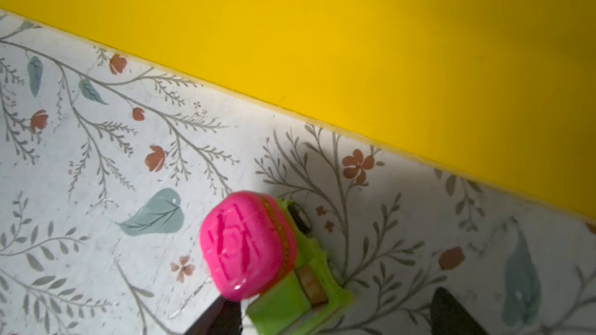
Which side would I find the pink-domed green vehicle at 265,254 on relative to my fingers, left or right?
left
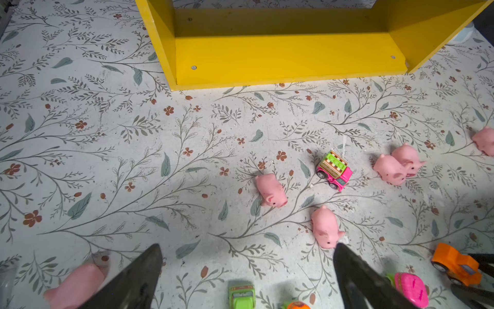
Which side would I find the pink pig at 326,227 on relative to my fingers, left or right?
right
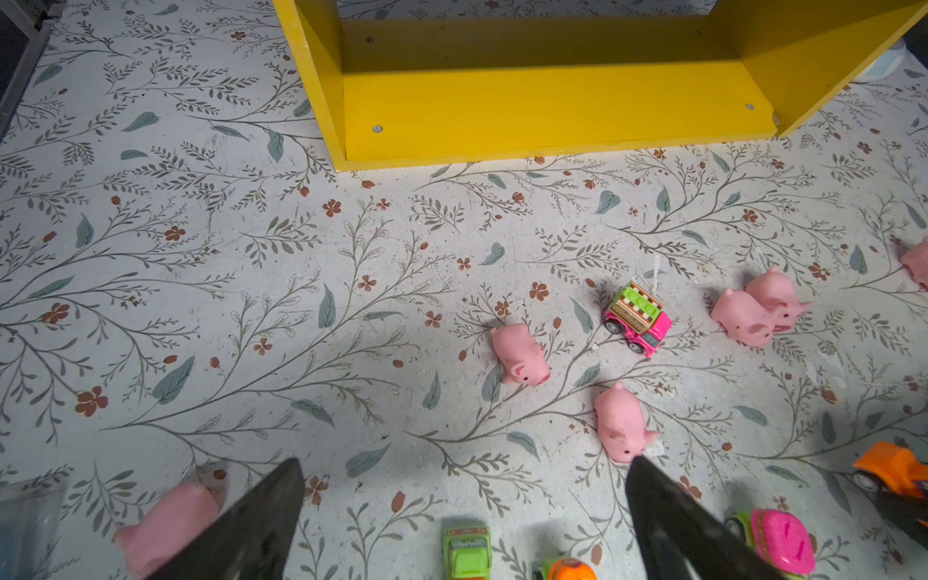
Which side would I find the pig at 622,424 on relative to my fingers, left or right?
right
